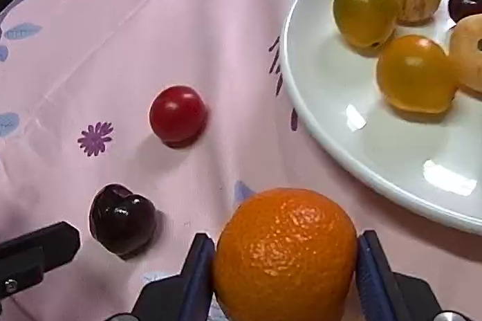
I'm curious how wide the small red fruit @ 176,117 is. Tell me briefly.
About 32 millimeters.
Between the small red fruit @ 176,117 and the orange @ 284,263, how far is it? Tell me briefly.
roughly 145 millimeters
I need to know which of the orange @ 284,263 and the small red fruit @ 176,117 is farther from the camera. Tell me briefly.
The small red fruit, by depth.
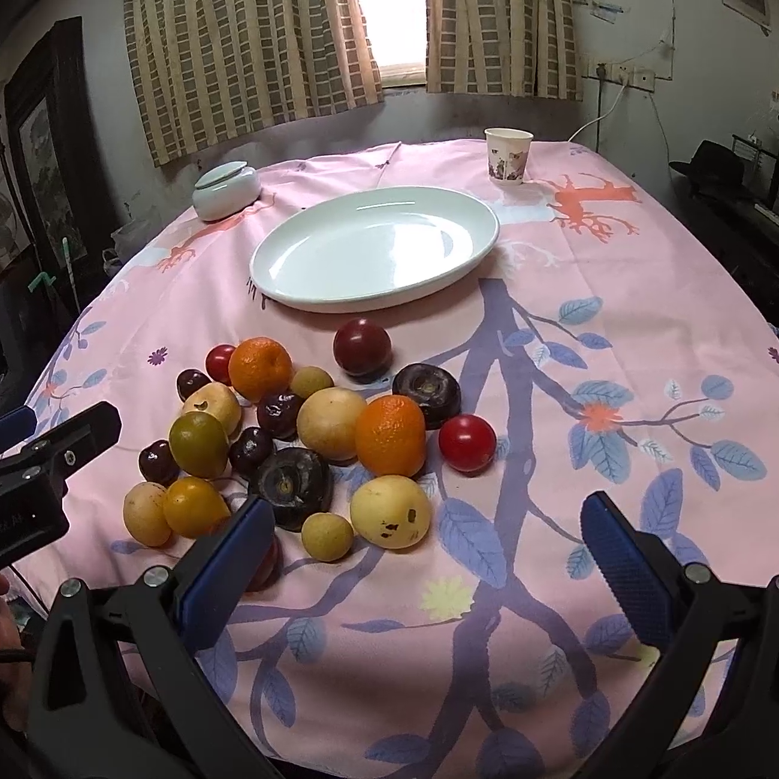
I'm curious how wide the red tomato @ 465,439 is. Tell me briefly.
About 30 millimeters.
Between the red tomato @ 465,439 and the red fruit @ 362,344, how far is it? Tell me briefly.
roughly 98 millimeters
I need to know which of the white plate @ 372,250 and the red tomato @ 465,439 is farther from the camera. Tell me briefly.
The white plate, by depth.
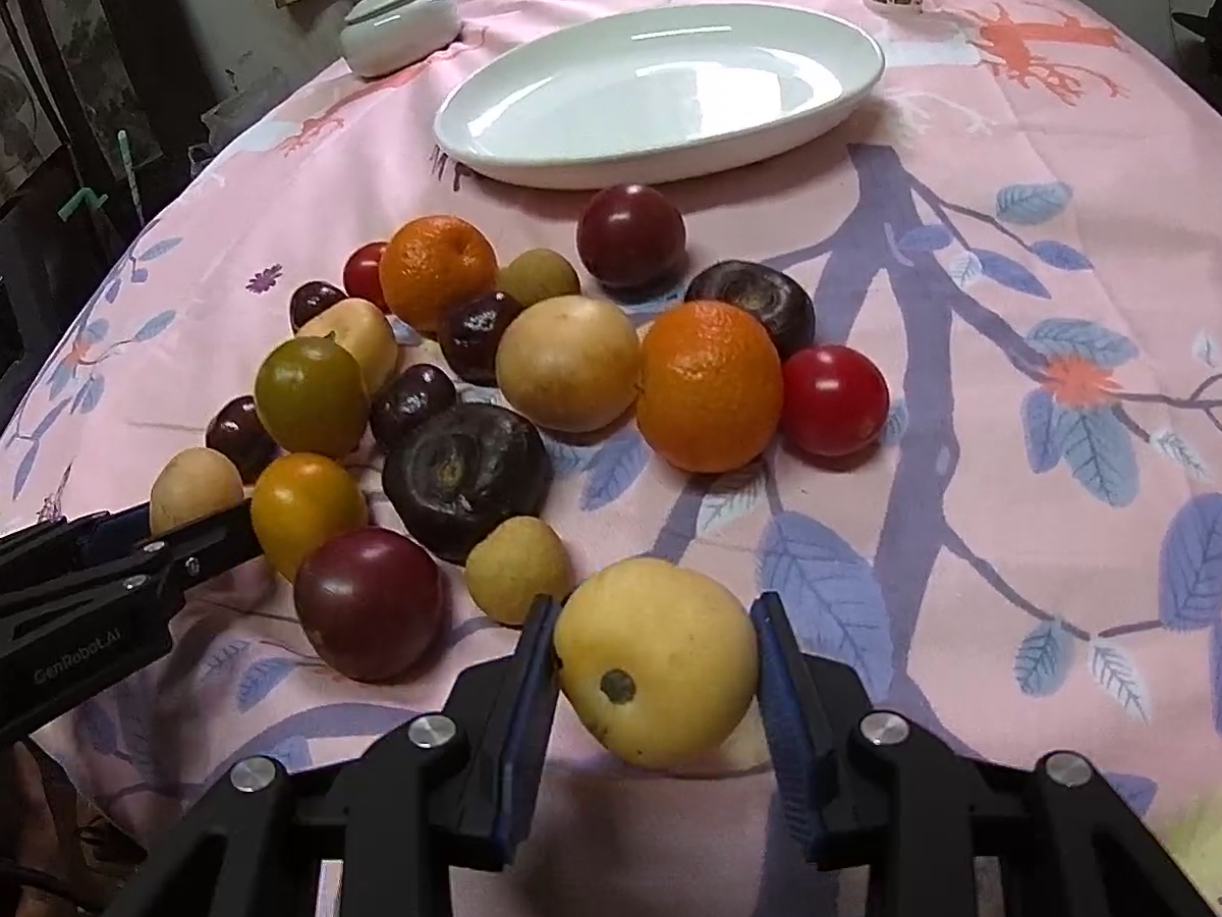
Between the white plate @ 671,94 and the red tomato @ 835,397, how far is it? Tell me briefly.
roughly 265 millimeters
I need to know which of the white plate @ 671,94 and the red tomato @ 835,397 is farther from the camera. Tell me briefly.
The white plate, by depth.
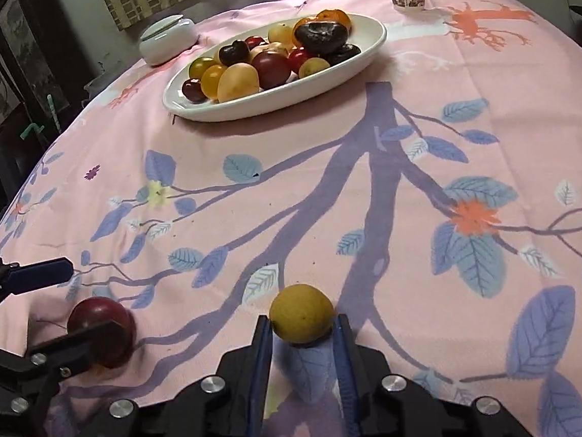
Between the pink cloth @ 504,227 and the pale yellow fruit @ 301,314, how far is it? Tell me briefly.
roughly 110 millimeters
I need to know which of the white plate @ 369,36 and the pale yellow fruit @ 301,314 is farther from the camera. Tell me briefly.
The white plate, by depth.
